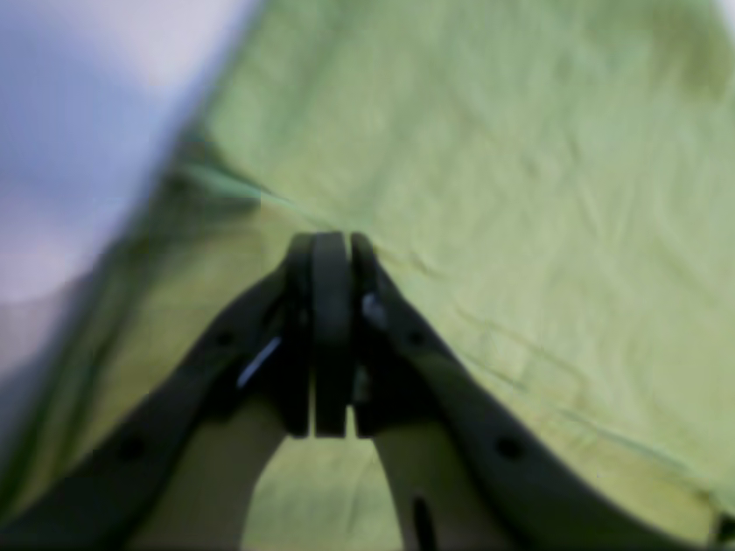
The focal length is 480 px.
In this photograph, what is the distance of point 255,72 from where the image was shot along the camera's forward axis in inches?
6.05

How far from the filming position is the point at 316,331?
9.2cm

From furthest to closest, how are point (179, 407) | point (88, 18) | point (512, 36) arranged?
point (512, 36), point (88, 18), point (179, 407)

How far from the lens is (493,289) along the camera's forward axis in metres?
0.22

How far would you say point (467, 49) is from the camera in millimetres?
189

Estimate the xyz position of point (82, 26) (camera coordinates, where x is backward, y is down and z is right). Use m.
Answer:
(-0.129, -0.070, -0.080)

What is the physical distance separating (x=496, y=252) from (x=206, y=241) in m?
0.12

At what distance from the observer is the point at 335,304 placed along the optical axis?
95 mm

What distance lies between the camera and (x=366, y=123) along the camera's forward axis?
0.17 meters

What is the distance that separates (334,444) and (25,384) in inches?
4.46

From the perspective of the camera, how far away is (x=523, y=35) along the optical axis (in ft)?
0.66

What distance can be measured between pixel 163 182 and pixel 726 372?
341mm

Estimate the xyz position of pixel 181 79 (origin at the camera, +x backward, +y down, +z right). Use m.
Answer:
(-0.144, -0.060, -0.057)

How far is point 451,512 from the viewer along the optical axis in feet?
0.22

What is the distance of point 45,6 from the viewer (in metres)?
0.12

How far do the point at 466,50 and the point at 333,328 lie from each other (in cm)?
14.3

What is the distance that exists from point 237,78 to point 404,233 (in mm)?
83

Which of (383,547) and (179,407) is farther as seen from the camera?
(383,547)

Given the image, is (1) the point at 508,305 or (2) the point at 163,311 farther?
(1) the point at 508,305

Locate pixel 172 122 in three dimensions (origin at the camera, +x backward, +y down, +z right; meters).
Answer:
(-0.145, -0.048, -0.061)

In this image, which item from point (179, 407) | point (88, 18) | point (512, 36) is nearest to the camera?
point (179, 407)

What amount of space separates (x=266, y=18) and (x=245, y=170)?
4.8cm

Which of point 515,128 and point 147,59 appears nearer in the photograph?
point 147,59
